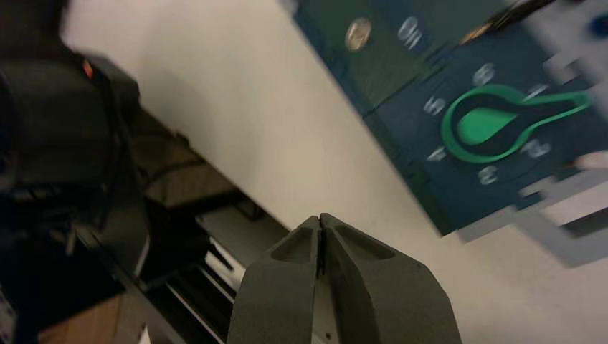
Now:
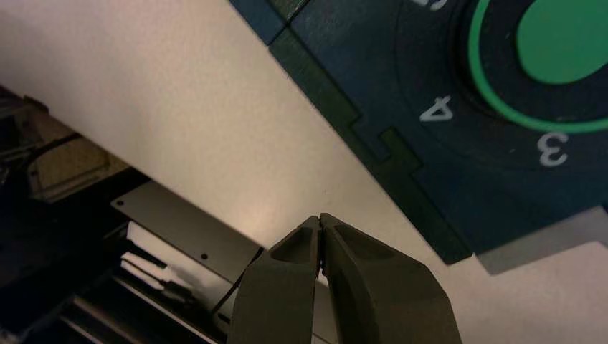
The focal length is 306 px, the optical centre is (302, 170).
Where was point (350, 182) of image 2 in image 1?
[390, 208]
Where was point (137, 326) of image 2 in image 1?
[212, 305]
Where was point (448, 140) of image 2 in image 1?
[443, 167]
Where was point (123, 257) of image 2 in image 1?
[207, 254]
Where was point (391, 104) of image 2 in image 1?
[417, 149]
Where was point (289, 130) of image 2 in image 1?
[352, 169]
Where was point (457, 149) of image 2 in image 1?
[447, 172]
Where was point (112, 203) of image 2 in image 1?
[196, 219]
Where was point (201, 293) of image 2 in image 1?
hidden
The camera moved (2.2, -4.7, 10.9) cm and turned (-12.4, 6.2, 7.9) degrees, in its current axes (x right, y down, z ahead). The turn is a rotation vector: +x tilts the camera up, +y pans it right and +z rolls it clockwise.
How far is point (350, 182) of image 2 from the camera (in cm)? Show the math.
Same point in image 1: (390, 208)
Lens distortion: small
Without the rotation = (390, 208) rotated by (12.4, -6.2, -7.9) degrees = (355, 132)
Parallax in y = 132 - 182 = -50 px
Pixels from centre = 132 - 170 = -38 px
Depth = (focal length * move down - pixels from centre * move ahead) / parallax = (306 * (-4.7) - (-38) * 10.9) / (-50) = (-1438.2 - (-414.2)) / (-50) = -1024 / (-50) = 20.5 cm
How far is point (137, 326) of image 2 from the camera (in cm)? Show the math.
Same point in image 1: (212, 305)
Lens distortion: small
Without the rotation = (212, 305) rotated by (12.4, -6.2, -7.9) degrees = (197, 248)
Parallax in y = 248 - 326 = -78 px
Pixels from centre = 248 - 170 = 78 px
Depth = (focal length * move down - pixels from centre * move ahead) / parallax = (306 * (-4.7) - 78 * 10.9) / (-78) = (-1438.2 - 850.2) / (-78) = -2288.4 / (-78) = 29.3 cm
